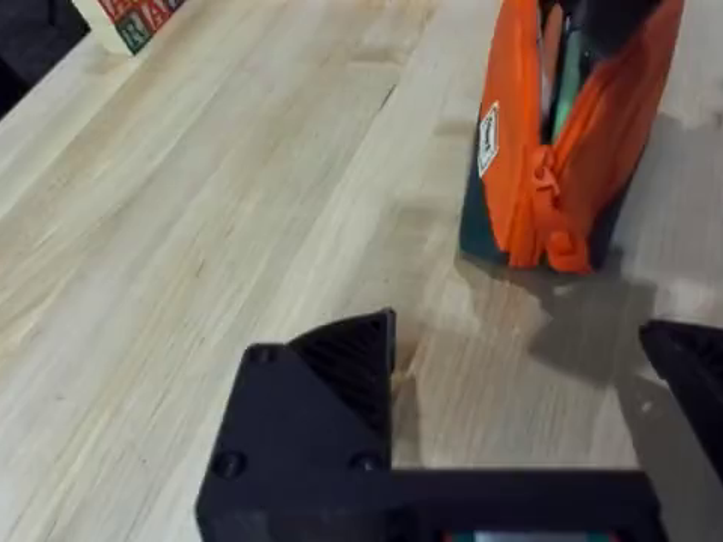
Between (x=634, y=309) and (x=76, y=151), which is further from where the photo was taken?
(x=76, y=151)

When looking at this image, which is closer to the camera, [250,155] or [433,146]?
[433,146]

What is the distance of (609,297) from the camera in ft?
0.886

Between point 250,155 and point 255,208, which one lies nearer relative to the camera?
point 255,208

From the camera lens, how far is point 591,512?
9.8cm

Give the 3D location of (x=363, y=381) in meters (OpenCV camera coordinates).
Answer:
(0.001, 0.033, 0.163)

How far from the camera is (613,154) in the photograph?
222mm

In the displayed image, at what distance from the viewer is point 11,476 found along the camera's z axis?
29.4cm

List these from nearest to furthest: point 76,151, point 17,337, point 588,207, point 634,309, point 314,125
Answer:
point 588,207, point 634,309, point 17,337, point 314,125, point 76,151

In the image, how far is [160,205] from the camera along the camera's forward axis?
381 millimetres

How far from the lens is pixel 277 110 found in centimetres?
40.8

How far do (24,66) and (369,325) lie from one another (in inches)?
107.57

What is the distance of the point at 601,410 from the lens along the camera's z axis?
242mm

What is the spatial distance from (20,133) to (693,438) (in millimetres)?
514

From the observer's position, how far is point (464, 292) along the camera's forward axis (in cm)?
29.0

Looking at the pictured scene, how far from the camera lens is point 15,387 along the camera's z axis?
32.5 centimetres

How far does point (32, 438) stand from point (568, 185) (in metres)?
0.300

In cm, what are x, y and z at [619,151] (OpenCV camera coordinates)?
(10.7, -5.0, 22.2)

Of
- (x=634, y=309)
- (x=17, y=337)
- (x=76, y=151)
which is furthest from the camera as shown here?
(x=76, y=151)

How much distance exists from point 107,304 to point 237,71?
21.4 centimetres

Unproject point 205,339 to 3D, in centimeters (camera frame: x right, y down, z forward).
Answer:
(-8.6, 3.8, 31.2)

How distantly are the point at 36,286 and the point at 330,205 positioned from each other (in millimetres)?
195

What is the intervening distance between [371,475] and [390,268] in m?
0.203
